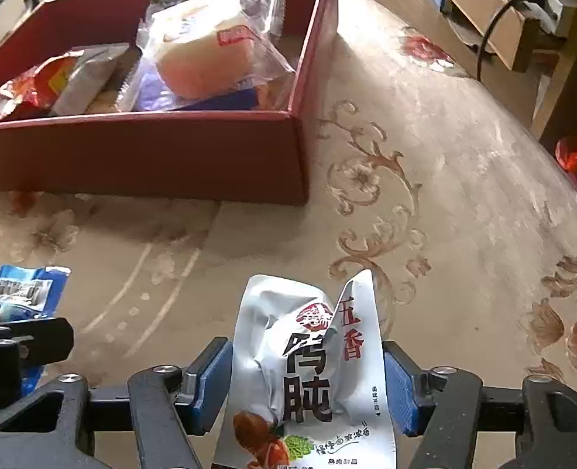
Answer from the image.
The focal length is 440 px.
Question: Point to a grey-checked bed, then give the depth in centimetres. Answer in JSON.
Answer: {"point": null, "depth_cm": null}

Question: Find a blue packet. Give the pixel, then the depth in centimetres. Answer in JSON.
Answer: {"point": [17, 291], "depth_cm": 17.4}

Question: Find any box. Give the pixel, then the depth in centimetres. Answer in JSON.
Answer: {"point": [146, 156], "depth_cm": 22.8}

